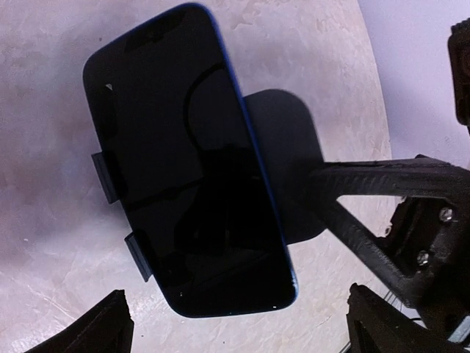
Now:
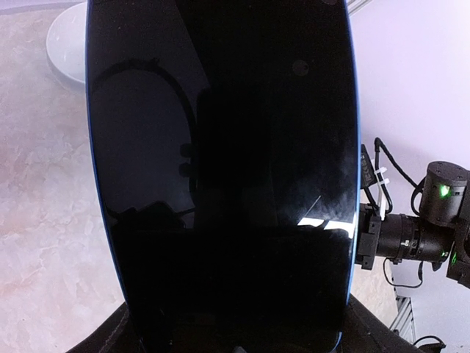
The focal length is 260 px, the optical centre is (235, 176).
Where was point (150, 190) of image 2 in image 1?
moved
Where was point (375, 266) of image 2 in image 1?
[383, 222]
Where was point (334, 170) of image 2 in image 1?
moved
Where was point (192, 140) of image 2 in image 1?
moved
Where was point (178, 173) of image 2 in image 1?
moved
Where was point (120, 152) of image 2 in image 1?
moved
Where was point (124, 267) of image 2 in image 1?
moved
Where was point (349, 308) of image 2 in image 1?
on the gripper
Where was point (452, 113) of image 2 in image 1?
out of view
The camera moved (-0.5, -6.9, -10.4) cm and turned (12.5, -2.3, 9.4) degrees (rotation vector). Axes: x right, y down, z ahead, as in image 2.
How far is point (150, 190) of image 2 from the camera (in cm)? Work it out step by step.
Same point in image 1: it moved, so can't triangulate
Depth by eye ≈ 6.4 cm
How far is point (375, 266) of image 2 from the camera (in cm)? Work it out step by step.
Same point in image 1: (383, 222)
Lens distortion: too large to triangulate
Depth by eye ≈ 45.7 cm
